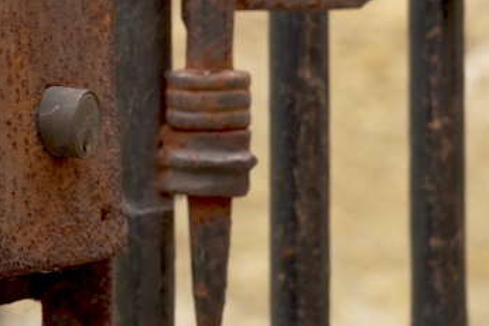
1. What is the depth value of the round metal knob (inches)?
about 38.9 inches
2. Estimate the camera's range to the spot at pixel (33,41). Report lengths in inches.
about 39.1 inches
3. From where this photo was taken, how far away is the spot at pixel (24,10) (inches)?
about 38.9 inches
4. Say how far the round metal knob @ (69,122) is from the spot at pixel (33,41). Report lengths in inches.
about 1.4 inches
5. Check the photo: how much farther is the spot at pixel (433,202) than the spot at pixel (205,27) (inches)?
about 9.1 inches
